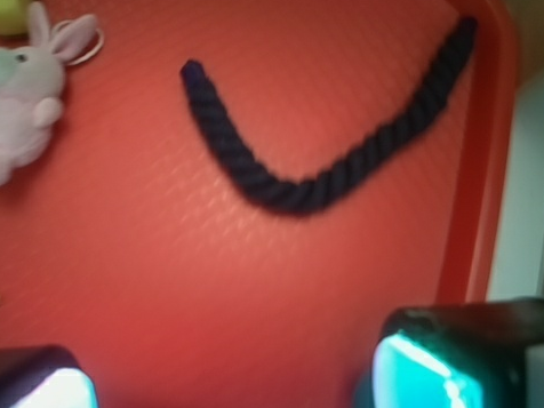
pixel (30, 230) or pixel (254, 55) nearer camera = pixel (30, 230)
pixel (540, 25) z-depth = 22 centimeters
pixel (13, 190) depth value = 20 centimeters
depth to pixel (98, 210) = 20 centimeters
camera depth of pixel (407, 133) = 23 centimeters
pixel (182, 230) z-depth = 21 centimeters
